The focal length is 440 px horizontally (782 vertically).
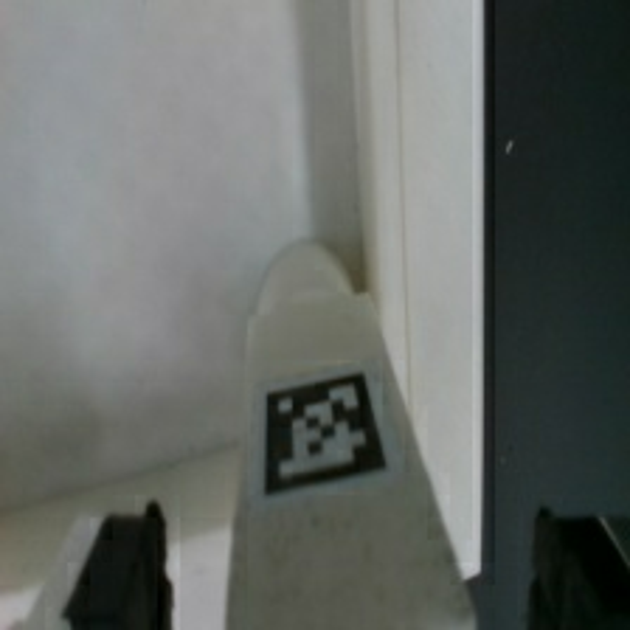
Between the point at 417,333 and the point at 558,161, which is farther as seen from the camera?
the point at 558,161

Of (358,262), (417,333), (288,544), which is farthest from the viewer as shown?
(358,262)

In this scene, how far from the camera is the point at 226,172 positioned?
12.9cm

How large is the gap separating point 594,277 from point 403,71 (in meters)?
0.093

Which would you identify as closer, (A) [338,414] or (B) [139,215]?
(A) [338,414]

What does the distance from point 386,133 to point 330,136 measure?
0.028m

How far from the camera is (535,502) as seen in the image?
0.168m

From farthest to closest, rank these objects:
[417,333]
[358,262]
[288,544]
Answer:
[358,262]
[417,333]
[288,544]

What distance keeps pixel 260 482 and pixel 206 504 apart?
0.205ft

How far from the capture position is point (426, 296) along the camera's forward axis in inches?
4.53

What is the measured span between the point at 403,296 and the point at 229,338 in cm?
5.6

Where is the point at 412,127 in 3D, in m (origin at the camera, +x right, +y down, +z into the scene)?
(0.022, -0.024, 0.106)

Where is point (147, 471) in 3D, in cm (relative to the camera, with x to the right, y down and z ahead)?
(-5.6, 2.9, 14.4)

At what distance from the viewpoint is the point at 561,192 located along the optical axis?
0.476ft

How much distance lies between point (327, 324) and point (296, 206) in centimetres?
3.6

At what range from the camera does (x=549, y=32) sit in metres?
0.134

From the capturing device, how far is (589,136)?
0.143 metres

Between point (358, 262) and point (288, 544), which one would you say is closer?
point (288, 544)

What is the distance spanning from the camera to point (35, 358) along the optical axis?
5.23 inches

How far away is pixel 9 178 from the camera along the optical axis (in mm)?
123

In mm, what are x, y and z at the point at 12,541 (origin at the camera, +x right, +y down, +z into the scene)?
(-95, 40, 137)

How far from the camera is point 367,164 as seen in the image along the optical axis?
0.115 metres

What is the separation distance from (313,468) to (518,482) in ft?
0.392
